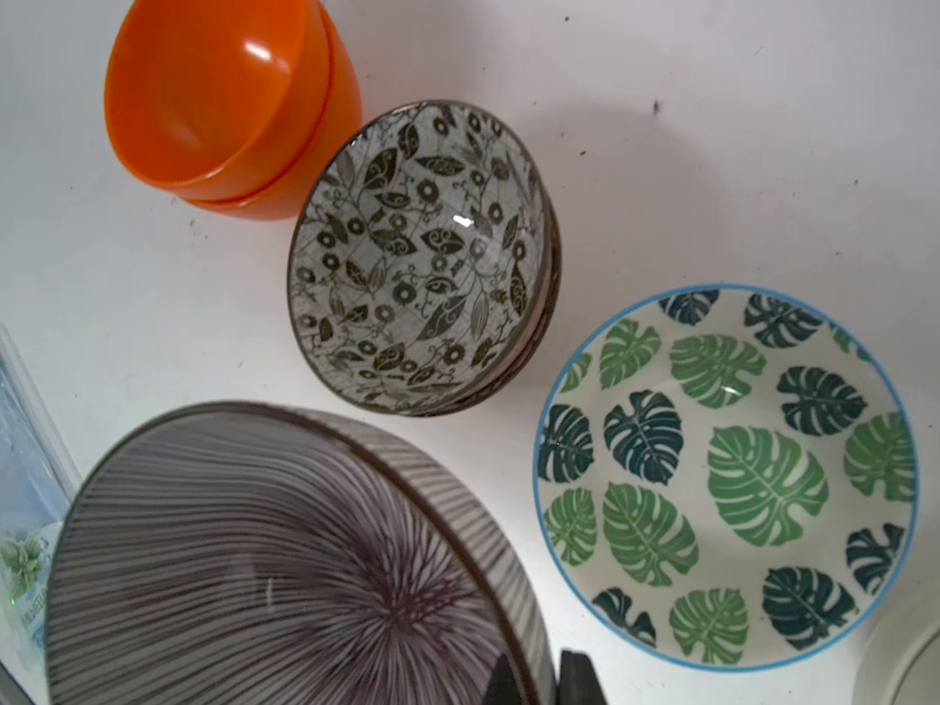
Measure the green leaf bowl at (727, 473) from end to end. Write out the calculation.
True span ≈ 12.3 cm
Endpoints: (534, 477), (917, 477)
Span in pixels = 917 − 534 = 383 px
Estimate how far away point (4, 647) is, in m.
0.315
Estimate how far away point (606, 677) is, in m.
0.234
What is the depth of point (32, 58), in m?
0.350
